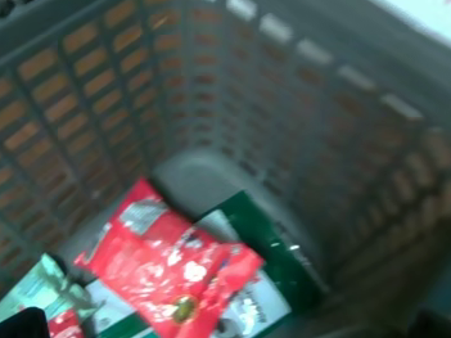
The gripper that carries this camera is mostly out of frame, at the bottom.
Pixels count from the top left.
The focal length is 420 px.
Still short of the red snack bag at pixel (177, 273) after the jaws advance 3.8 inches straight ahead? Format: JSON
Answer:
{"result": true}
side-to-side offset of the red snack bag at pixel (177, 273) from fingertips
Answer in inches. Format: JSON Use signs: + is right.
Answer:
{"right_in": -1.7}
